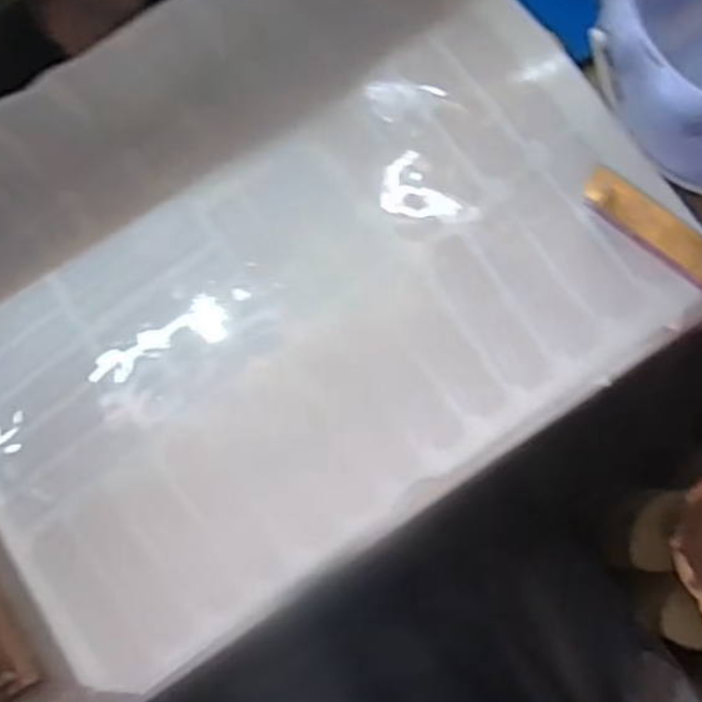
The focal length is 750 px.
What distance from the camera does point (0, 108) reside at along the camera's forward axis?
1.354ft

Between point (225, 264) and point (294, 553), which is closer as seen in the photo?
point (294, 553)

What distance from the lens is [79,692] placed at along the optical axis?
0.402 metres

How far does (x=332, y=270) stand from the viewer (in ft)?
1.403

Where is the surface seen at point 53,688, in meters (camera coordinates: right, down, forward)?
(-0.159, 0.183, 0.405)

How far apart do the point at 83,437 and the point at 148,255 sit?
0.369 feet

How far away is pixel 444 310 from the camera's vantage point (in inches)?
16.32

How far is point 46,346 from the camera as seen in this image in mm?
447

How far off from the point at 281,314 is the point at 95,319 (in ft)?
0.364

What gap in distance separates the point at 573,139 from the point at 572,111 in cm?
1.5

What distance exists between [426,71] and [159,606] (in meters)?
0.334

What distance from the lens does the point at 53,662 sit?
1.336ft

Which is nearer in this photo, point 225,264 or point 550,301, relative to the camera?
point 550,301

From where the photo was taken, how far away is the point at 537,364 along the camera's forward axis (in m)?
0.396

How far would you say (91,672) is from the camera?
401mm

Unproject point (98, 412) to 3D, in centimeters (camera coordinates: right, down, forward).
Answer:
(-14.2, 3.7, 43.6)

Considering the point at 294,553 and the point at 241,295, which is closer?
the point at 294,553

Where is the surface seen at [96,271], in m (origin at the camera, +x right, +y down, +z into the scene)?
(-0.148, -0.045, 0.460)

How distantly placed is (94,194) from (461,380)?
0.798 feet

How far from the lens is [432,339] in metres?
0.412

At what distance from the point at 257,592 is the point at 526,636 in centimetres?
15.6
